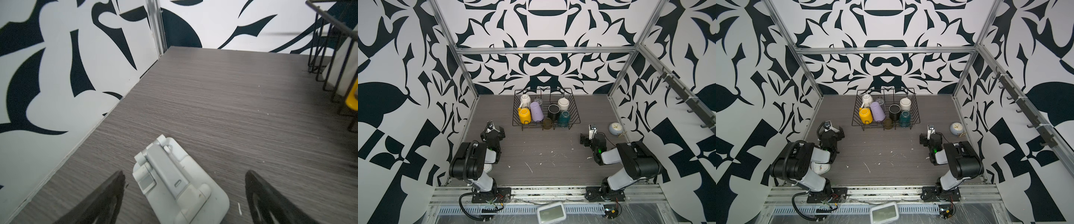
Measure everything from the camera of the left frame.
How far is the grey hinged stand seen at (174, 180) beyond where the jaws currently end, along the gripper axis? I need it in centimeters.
It's 2.7 centimeters.

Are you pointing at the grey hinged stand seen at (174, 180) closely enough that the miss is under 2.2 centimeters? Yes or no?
no

